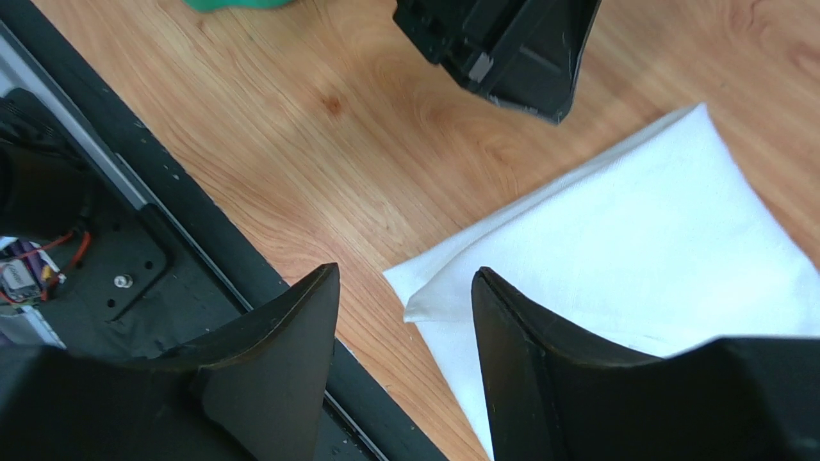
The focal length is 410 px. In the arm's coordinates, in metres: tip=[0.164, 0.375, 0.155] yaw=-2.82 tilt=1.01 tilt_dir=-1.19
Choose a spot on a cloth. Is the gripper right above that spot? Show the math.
Cloth: pixel (644, 245)
Going straight down, the gripper lands at: (426, 278)
Error right in the picture: about 0.146 m
Error up in the picture: about 0.021 m
Picture right, in the arm's axes = (cos(yaw), sin(yaw)) = (cos(-2.82), sin(-2.82)) = (-0.949, -0.316)
Picture up, in the arm's axes = (-sin(yaw), cos(yaw)) = (0.316, -0.949)
Move = error right * picture right + error up * picture up = 0.146 * (-0.949, -0.316) + 0.021 * (0.316, -0.949) = (-0.132, -0.066) m
New position = tip + move = (0.164, 0.375) + (-0.132, -0.066) = (0.032, 0.309) m
Length of the move = sqrt((-0.132)^2 + (-0.066)^2) = 0.148 m
Lined up (within 0.02 m)? 0.148 >= 0.02, so no
